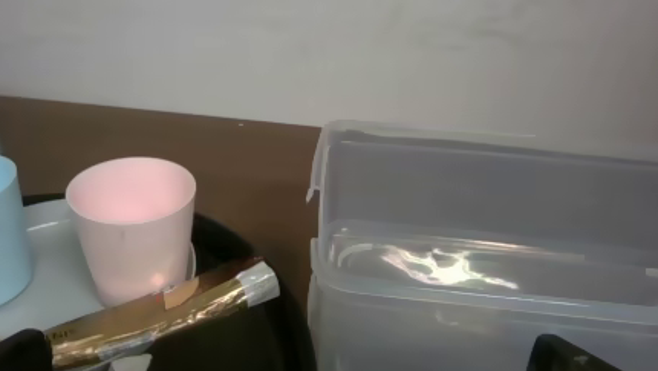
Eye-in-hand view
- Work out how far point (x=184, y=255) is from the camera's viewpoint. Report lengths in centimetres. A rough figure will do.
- Roughly 30 centimetres from the viewpoint.
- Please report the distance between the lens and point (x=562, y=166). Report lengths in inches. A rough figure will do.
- I'd say 15 inches.
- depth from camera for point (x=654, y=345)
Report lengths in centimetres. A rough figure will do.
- About 23 centimetres.
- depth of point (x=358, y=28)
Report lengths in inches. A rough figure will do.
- I'd estimate 22 inches.
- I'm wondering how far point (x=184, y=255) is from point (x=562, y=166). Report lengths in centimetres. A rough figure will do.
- 28 centimetres
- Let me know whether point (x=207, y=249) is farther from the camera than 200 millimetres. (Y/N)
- Y
